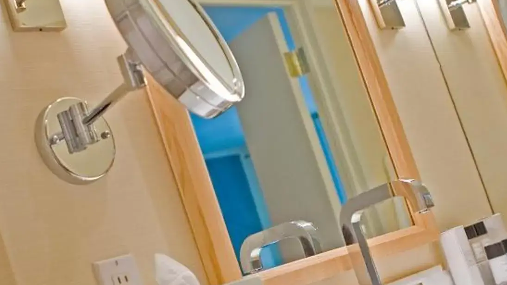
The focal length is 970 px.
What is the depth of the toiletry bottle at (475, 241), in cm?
193.7
